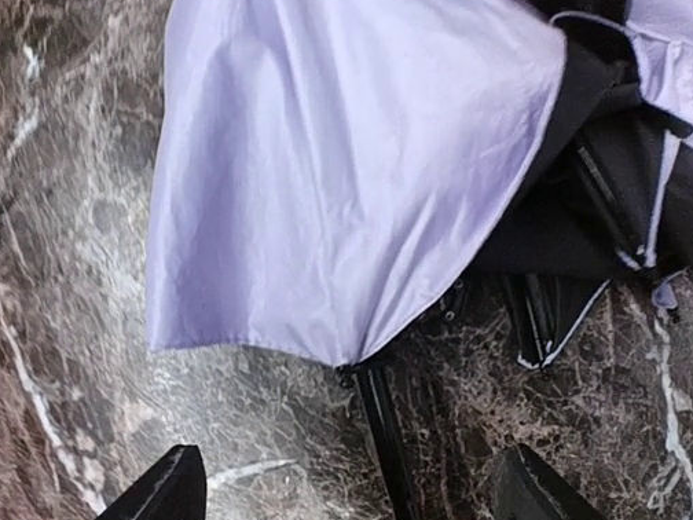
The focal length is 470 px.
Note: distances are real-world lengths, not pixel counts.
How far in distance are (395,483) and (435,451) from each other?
0.018m

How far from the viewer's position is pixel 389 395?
6.48 inches

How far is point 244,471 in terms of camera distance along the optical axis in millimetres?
161

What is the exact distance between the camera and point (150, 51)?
20.3 centimetres

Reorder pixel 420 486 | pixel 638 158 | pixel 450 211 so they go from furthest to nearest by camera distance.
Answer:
pixel 420 486 > pixel 638 158 > pixel 450 211

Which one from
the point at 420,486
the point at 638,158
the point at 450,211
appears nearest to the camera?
the point at 450,211

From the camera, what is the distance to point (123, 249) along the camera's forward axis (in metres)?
0.181

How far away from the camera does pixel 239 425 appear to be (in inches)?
6.47

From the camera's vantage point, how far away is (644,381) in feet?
0.525

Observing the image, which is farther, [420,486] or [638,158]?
[420,486]

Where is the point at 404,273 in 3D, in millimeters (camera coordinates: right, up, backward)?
(13, -3, -106)

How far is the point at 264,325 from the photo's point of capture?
11.7 cm

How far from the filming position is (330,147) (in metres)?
0.110

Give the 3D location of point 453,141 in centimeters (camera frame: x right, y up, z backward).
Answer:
(2.5, 2.7, -10.5)

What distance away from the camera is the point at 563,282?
157 millimetres

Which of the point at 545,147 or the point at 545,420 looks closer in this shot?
the point at 545,147

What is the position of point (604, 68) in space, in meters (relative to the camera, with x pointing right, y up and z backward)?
(0.074, 0.054, -0.113)

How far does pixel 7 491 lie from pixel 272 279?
0.576ft

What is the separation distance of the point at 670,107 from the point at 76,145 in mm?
258

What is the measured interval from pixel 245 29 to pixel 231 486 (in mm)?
154

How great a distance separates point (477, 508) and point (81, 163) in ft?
0.725

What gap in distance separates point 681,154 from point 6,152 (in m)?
0.304
